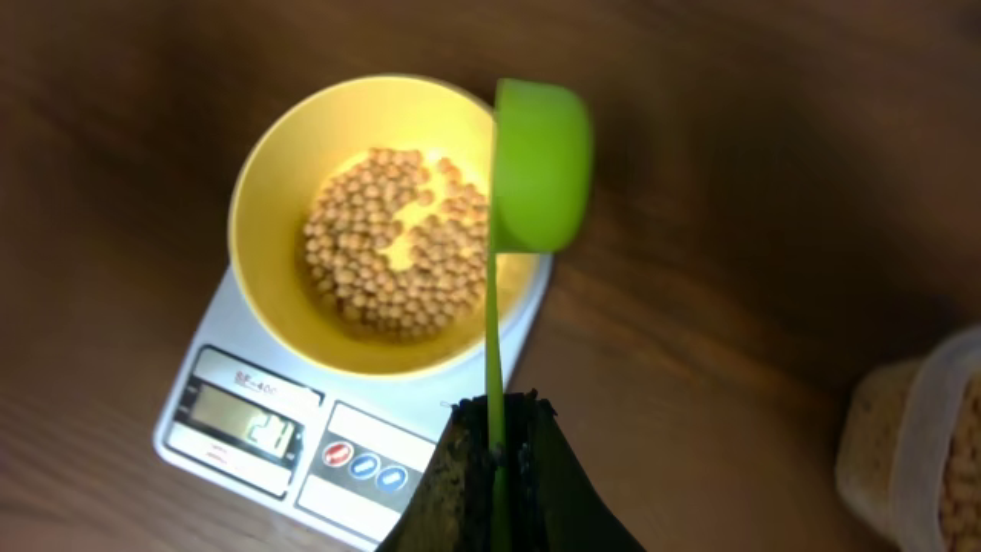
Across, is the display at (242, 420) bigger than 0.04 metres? No.
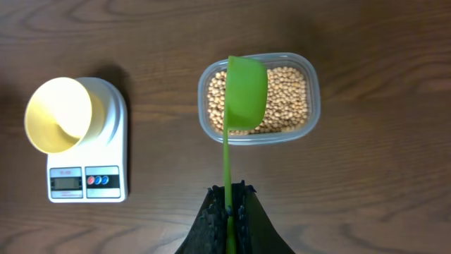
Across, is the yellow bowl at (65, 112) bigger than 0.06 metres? Yes.
